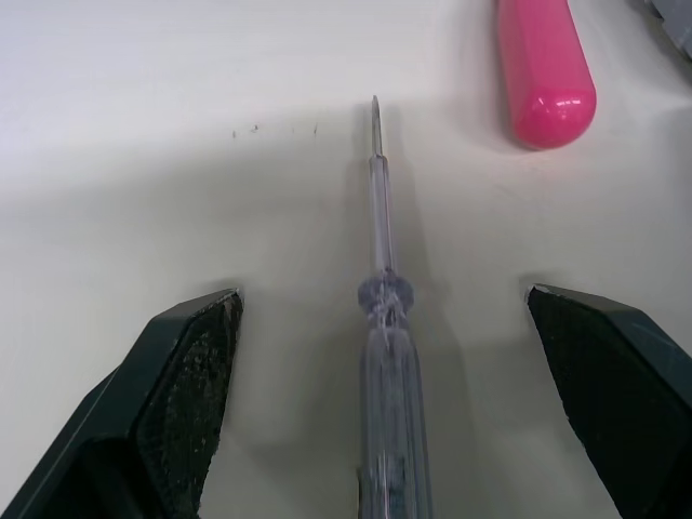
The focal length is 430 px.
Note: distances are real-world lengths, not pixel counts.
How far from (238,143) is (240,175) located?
0.040ft

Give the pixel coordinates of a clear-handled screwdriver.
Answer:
[381,324]

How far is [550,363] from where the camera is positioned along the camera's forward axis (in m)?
0.087

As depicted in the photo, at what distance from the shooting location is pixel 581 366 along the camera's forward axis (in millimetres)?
79

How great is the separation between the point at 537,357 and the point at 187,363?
0.246 ft

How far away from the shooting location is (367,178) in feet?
0.390

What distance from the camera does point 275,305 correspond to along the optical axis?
0.104 metres

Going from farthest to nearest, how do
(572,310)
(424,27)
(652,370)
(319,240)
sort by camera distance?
(424,27)
(319,240)
(572,310)
(652,370)

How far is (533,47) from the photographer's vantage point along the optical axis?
115 mm

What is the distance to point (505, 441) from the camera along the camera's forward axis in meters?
0.088

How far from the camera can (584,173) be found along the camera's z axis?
11.7 cm

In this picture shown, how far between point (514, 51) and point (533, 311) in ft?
0.252

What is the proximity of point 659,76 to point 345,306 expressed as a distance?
0.123 meters

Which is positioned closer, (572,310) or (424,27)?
(572,310)

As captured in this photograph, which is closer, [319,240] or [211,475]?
[211,475]

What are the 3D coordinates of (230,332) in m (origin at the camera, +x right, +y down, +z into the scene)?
(-0.025, 0.015, 0.091)

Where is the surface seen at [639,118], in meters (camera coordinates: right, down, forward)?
(0.087, -0.043, 0.124)

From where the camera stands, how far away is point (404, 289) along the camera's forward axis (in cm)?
9.0
